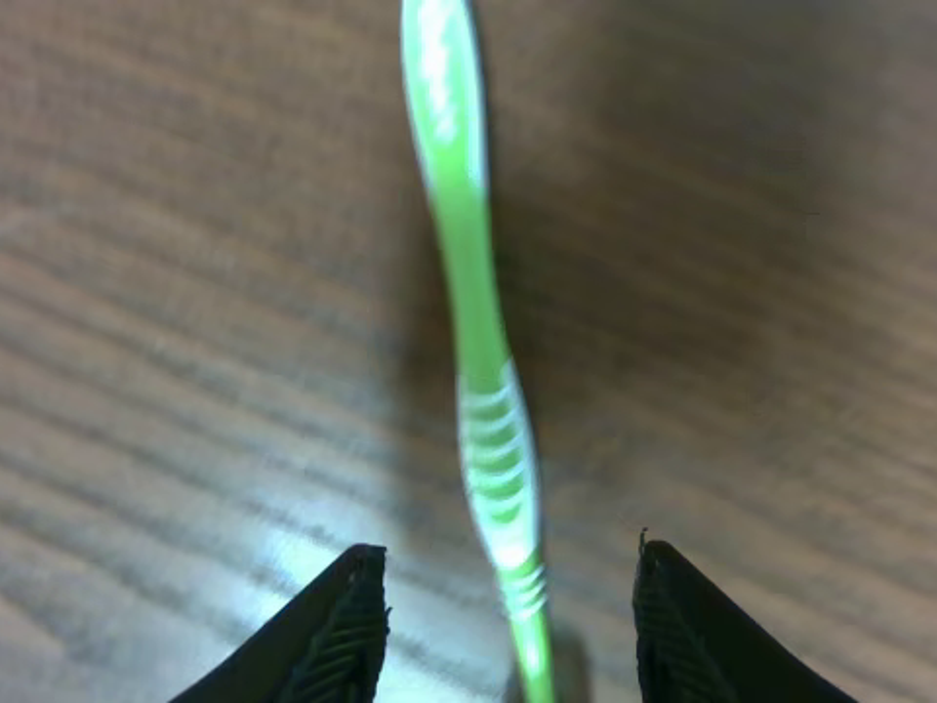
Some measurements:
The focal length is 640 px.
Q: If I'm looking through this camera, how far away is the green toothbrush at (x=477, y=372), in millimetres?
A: 127 mm.
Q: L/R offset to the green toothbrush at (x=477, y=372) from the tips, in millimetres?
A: Left by 3 mm.
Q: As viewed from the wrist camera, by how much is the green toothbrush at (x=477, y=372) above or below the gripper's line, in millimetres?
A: Up by 13 mm.
